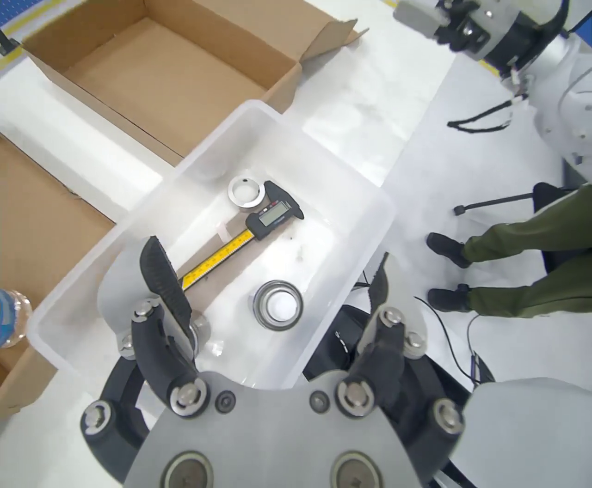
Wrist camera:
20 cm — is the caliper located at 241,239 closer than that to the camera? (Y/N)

N

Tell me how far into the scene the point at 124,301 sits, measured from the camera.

9.0 cm

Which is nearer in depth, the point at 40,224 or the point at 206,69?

the point at 40,224

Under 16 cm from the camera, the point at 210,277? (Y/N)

N

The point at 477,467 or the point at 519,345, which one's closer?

the point at 477,467

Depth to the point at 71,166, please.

28.0 cm

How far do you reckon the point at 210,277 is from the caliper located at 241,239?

6.1 cm

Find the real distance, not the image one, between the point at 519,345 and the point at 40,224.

191.5 cm

